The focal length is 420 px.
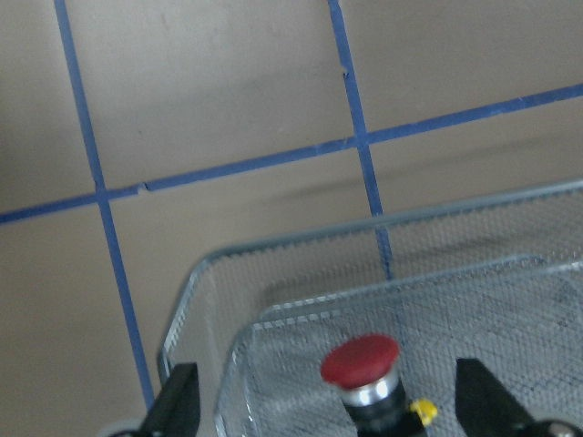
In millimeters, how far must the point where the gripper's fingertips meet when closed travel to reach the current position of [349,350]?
70

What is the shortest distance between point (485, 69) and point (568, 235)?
0.156 meters

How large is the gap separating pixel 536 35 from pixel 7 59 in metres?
0.469

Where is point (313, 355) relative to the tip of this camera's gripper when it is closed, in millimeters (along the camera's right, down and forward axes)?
(3, 58, 194)

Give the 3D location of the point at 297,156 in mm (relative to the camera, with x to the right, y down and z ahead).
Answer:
(0, -52, 369)

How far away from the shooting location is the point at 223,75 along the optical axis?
1.218 ft

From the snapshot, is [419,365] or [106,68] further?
[106,68]

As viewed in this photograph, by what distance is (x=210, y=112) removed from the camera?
37.4 centimetres

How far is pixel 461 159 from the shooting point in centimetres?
35.8

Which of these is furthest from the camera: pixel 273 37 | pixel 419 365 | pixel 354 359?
pixel 273 37

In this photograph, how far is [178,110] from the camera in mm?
376

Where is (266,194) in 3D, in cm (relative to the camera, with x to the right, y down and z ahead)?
(-2.7, -1.9, 37.3)

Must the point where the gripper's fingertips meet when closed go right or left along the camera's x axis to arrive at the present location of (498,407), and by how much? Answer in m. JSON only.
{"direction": "right", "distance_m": 0.045}

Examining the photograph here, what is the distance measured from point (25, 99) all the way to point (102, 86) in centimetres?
7.6

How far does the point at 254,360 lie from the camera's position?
35.7cm

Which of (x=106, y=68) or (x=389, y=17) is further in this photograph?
(x=106, y=68)

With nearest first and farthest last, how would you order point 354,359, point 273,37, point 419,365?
point 354,359
point 419,365
point 273,37

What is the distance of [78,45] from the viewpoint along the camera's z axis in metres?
0.381

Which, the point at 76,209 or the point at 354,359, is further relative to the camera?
the point at 76,209

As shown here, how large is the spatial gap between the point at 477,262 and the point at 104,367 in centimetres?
35.1

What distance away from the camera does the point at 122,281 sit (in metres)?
0.388

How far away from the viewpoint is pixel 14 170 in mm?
392

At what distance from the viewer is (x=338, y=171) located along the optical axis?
367mm

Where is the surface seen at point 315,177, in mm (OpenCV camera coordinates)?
(16, -34, 369)

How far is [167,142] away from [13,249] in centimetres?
18.1

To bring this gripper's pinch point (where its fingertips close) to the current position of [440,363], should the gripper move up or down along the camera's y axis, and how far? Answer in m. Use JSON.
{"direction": "down", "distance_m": 0.060}

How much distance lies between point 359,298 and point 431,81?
0.637 feet
